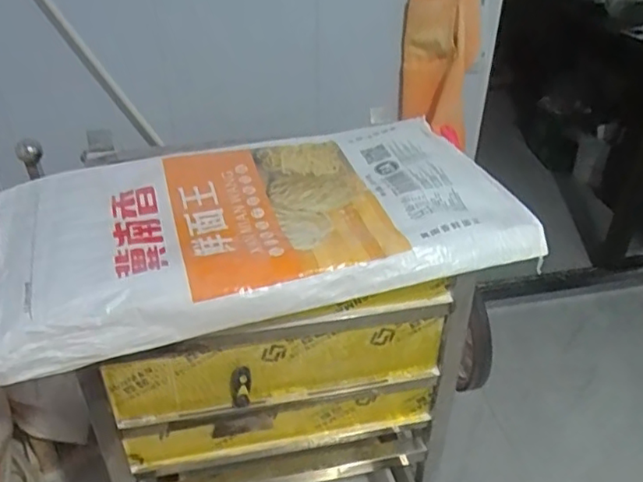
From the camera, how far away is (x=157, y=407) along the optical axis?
3.567 feet

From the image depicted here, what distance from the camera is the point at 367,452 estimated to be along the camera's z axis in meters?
1.357

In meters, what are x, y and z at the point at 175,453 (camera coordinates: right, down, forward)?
(-0.281, 0.410, 1.167)

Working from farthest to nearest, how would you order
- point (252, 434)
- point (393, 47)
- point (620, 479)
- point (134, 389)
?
point (393, 47) > point (620, 479) > point (252, 434) > point (134, 389)

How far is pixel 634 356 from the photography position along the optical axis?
2.080m

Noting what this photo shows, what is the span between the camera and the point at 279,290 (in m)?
0.921

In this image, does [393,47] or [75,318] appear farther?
[393,47]

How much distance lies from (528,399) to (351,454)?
2.660 feet

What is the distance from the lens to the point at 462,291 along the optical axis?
1078 millimetres

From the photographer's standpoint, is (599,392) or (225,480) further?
(599,392)

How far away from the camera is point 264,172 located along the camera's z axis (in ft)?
3.745

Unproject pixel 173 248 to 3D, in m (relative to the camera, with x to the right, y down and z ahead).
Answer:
(-0.232, 0.012, 0.954)

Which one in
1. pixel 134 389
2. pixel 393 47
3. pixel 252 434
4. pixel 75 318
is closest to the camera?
pixel 75 318

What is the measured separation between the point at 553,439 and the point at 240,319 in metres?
1.297

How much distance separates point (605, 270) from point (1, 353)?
229.2cm

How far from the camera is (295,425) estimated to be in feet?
3.940

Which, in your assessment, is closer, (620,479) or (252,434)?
(252,434)

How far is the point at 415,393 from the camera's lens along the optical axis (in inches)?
47.75

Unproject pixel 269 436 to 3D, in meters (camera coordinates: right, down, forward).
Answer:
(-0.104, 0.389, 1.200)

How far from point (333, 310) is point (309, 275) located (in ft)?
0.390

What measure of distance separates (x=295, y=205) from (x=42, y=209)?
438 millimetres

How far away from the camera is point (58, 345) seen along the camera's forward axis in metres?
0.865

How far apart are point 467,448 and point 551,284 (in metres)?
0.842
